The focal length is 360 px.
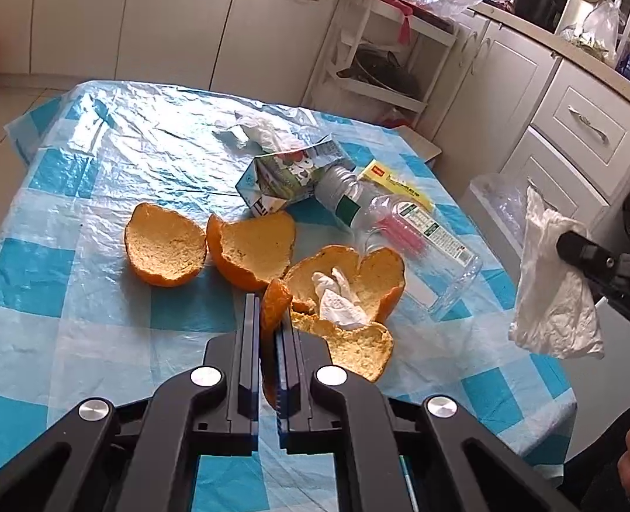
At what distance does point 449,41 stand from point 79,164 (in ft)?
3.906

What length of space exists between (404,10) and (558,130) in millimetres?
568

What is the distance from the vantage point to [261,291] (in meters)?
0.235

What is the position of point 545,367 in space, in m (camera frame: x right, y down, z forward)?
(0.236, 0.118, 0.298)

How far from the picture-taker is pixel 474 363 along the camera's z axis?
0.275 metres

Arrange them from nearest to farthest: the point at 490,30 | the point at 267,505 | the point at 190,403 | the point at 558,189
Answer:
the point at 190,403, the point at 267,505, the point at 558,189, the point at 490,30

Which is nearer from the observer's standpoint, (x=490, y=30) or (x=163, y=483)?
(x=163, y=483)

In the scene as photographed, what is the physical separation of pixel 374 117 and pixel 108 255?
115.6 centimetres

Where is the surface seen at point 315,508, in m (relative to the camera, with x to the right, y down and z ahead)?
(0.006, 0.135, 0.158)

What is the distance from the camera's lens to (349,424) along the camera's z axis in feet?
0.227

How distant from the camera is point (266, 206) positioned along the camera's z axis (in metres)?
0.279

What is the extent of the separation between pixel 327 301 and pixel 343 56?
3.528 feet

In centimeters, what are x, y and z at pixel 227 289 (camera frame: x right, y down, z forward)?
(-5.9, 2.3, 24.0)

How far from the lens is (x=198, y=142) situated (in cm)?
34.7

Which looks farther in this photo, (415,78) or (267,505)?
(415,78)

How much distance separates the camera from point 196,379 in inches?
3.08

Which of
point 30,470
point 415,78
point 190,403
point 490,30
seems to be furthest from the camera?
point 415,78

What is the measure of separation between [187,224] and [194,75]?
1.141m

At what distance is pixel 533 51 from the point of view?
2.457ft

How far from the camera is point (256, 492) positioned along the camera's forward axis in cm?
15.4

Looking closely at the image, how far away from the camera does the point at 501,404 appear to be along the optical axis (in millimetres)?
251

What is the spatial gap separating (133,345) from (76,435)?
0.141 m

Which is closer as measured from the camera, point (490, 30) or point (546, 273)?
point (546, 273)
